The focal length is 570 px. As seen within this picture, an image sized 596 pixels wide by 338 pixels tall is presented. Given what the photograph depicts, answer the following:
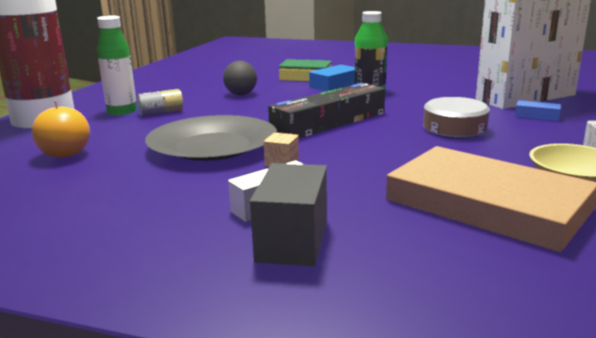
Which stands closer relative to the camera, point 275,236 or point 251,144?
point 275,236

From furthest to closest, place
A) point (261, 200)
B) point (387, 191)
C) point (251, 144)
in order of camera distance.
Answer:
point (251, 144) → point (387, 191) → point (261, 200)

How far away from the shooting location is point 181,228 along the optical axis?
20.50 inches

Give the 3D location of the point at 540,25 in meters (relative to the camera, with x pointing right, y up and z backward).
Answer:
(0.359, 0.212, -0.828)

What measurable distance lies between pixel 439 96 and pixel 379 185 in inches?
14.92

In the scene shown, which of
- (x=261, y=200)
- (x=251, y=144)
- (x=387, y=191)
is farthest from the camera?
(x=251, y=144)

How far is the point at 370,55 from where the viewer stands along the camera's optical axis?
912 millimetres

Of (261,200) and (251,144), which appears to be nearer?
(261,200)

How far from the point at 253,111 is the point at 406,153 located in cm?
27.8

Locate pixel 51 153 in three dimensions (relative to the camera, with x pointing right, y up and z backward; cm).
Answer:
(-29.1, 1.8, -67.8)

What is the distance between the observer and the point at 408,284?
0.43 meters

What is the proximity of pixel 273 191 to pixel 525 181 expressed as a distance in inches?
9.75

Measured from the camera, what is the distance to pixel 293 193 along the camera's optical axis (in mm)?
452

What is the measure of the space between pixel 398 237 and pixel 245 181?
0.497ft

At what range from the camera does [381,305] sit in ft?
1.32

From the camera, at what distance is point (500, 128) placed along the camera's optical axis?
0.77m

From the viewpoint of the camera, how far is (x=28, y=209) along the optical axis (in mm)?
567

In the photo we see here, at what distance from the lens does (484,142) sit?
0.71m

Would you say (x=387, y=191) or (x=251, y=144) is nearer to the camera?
(x=387, y=191)

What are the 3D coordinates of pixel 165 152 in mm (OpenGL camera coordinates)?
(-152, 19, -657)

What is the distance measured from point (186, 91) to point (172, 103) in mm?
138

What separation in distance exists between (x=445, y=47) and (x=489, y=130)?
62.1cm

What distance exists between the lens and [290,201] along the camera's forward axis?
1.437 feet
